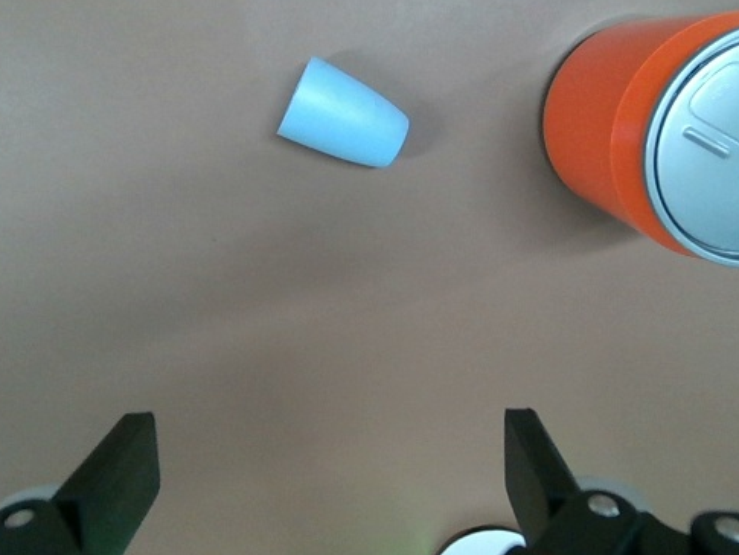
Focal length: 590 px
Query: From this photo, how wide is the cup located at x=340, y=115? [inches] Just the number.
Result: 2.8
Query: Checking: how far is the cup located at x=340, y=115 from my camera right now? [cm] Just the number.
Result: 51.3
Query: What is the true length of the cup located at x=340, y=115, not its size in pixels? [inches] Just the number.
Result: 4.2
